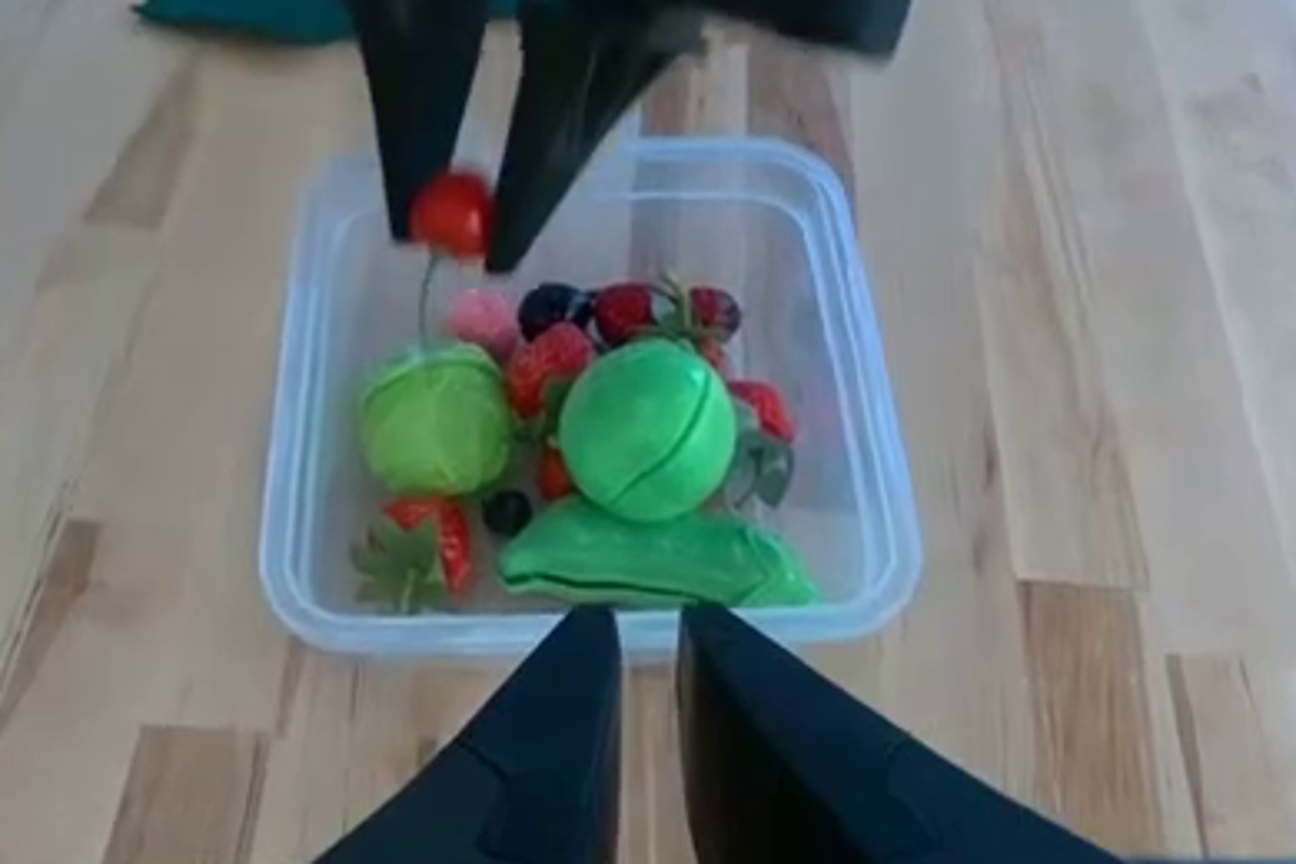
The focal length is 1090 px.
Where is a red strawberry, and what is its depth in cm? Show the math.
Position in the image: (549, 360)
Endpoints: (510, 403), (578, 330)
Size in pixels = √((578 − 510)² + (403 − 330)²) = 100 px
Actual size ≈ 3.3 cm
Distance = focal length × actual size / size in pixels = 1090 × 3.3 / 100 = 36.0 cm
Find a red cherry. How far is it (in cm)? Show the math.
Position in the image: (453, 207)
Endpoints: (450, 171), (450, 254)
Size in pixels = 254 − 171 = 83 px
Actual size ≈ 2.1 cm
Distance = focal length × actual size / size in pixels = 1090 × 2.1 / 83 = 27.6 cm
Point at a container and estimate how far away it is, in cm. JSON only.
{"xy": [719, 211], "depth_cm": 41.8}
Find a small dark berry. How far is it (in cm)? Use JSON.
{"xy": [506, 510], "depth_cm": 34.0}
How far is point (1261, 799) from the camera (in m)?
0.31
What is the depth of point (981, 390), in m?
0.38
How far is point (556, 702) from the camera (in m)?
0.08
